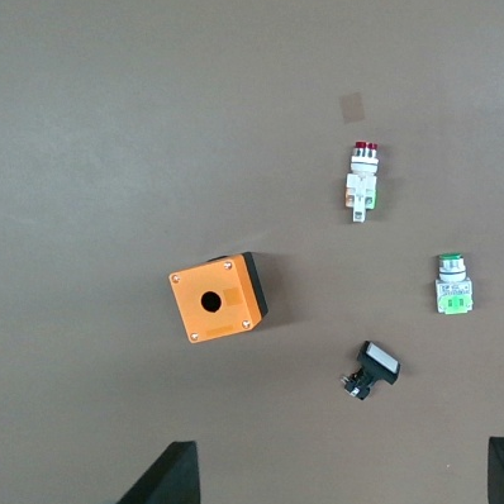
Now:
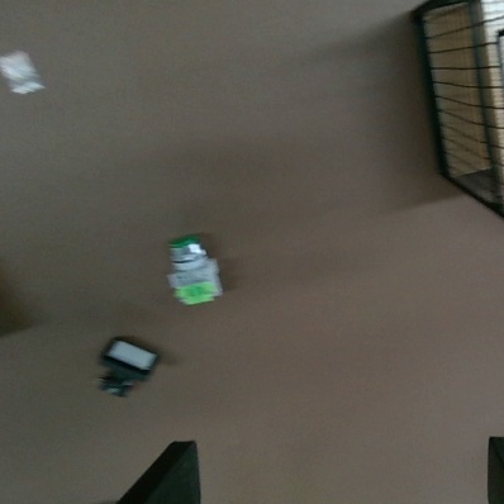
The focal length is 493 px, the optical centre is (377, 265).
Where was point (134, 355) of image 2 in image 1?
[385, 358]
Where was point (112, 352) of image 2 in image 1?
[368, 351]
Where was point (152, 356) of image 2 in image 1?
[396, 363]
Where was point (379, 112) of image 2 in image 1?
out of view
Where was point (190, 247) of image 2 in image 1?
[458, 261]
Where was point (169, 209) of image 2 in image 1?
[440, 228]
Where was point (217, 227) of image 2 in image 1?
[477, 248]
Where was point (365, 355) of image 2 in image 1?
out of view
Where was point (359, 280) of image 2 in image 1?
out of view
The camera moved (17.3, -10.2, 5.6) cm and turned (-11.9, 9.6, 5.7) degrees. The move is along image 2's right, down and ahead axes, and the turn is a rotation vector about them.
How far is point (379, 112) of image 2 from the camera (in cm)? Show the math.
Same point in image 1: out of view, so can't triangulate
Depth ≈ 47.5 cm
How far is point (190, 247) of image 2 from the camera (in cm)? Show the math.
Same point in image 1: (458, 261)
Lens distortion: small
Corrected for the turn = (458, 261) rotated by (11.9, -9.6, -5.7) degrees = (370, 154)
Disparity in x = 370 - 190 = 180 px
Pixels from centre = 370 - 377 = -7 px
Depth = (focal length × move right - pixels from centre × move ahead) / disparity = (493 × 17.3 - (-7) × 5.6) / 180 = (8528.9 - (-39.2)) / 180 = 8568.1 / 180 = 47.6 cm
